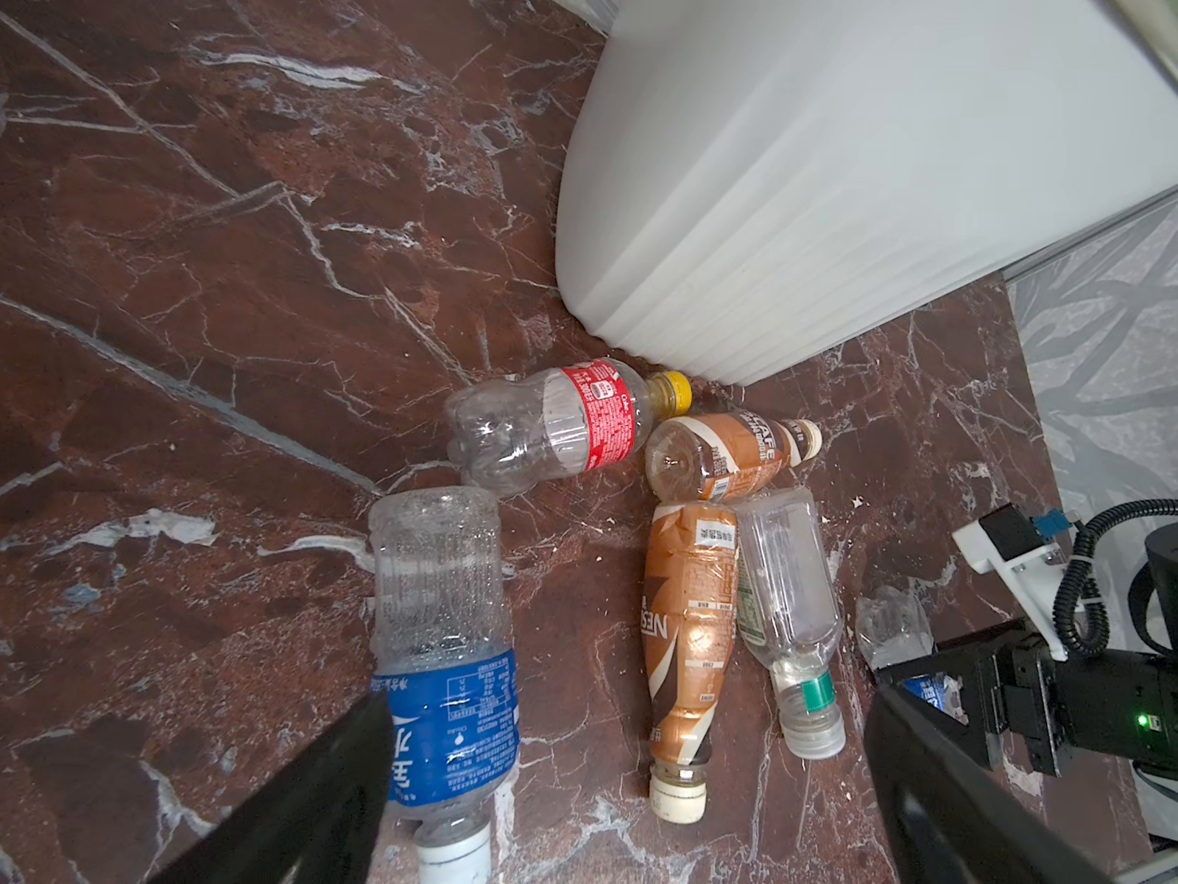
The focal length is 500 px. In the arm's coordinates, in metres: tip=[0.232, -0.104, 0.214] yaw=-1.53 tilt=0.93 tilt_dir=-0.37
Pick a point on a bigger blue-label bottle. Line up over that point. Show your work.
Bigger blue-label bottle: pixel (444, 650)
Where the gripper would land: (464, 682)
Offset right in the picture ≈ -0.010 m
Offset up in the picture ≈ 0.012 m
Picture right, in the arm's axes = (cos(yaw), sin(yaw)) = (cos(-1.53), sin(-1.53)) = (0.041, -0.999)
Picture up, in the arm's axes = (-sin(yaw), cos(yaw)) = (0.999, 0.041)
Move = offset right × picture right + offset up × picture up = -0.010 × (0.041, -0.999) + 0.012 × (0.999, 0.041) = (0.012, 0.010) m
Goal = tip + move = (0.232, -0.104) + (0.012, 0.010) = (0.244, -0.094) m
Distance to move = √(0.012² + 0.010²) = 0.016 m
Lined up to begin with (within 0.02 m)? 0.016 < 0.02, so yes
